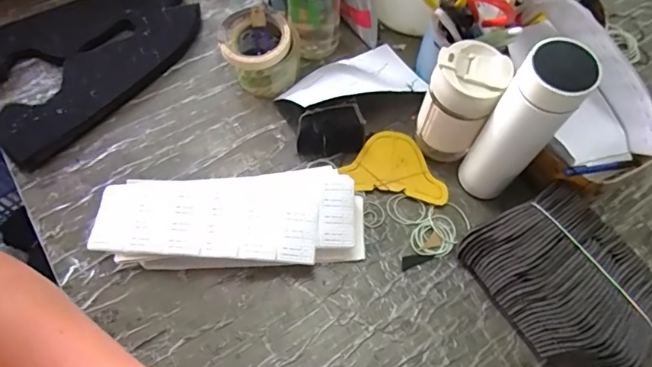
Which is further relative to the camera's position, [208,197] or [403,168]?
[403,168]

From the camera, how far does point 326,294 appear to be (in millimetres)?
553

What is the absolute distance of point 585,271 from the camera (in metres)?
0.474

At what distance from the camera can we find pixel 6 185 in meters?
0.865

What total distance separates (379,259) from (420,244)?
54 mm

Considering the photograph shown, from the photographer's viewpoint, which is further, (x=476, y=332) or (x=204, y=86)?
(x=204, y=86)

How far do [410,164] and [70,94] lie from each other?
46.5 cm

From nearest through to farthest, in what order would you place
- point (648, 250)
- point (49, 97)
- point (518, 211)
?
1. point (518, 211)
2. point (648, 250)
3. point (49, 97)

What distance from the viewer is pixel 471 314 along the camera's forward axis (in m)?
0.545

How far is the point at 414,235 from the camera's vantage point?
0.582 m

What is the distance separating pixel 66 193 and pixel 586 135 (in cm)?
63.5

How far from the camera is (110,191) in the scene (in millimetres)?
562

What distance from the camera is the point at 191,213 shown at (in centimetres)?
53.9

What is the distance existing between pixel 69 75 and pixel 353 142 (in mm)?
406

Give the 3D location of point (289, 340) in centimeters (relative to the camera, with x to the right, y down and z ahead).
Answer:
(-4.1, 17.6, 52.7)

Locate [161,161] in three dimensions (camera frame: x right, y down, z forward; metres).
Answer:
(-0.215, -0.028, 0.617)

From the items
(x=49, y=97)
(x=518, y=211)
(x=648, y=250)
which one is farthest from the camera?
(x=49, y=97)

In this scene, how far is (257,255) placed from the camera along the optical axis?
0.523 metres

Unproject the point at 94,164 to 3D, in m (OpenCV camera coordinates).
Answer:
(-0.300, -0.024, 0.609)

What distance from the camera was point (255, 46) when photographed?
2.212 ft

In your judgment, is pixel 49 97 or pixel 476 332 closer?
pixel 476 332

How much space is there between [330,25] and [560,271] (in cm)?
43.6

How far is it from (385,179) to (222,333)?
0.886 ft
